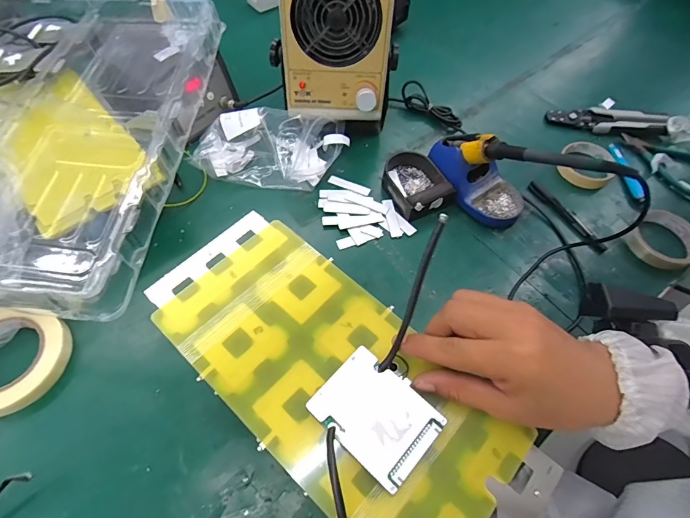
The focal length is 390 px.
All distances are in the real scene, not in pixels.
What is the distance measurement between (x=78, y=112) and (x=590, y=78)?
0.87 meters

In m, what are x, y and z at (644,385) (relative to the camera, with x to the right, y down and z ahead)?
(0.202, 0.085, 0.265)

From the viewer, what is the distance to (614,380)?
0.27 m

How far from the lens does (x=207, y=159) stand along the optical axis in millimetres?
577

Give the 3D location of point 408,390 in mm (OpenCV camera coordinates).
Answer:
(45, 94, 281)

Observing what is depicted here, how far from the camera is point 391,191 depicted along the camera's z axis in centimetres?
55.3

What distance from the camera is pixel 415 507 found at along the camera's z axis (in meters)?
0.26

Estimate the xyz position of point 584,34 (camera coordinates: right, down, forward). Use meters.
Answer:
(0.479, -0.448, 0.783)

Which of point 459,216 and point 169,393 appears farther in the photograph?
point 459,216

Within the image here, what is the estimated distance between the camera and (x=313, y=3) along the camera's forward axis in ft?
1.57

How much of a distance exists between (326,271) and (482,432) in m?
0.17

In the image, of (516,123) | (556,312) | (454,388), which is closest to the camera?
(454,388)

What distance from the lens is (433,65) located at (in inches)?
30.75

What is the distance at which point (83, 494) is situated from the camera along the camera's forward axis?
1.229 feet

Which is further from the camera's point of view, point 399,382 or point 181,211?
point 181,211

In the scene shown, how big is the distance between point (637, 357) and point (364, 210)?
354mm

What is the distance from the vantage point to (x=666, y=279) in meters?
0.52

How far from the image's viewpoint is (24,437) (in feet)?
1.31

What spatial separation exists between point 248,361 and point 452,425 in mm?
158

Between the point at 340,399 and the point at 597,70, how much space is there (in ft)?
2.79

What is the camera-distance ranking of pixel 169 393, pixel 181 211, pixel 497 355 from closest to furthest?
pixel 497 355 < pixel 169 393 < pixel 181 211

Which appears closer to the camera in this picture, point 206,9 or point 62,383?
point 62,383

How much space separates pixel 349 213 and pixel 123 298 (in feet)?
0.97
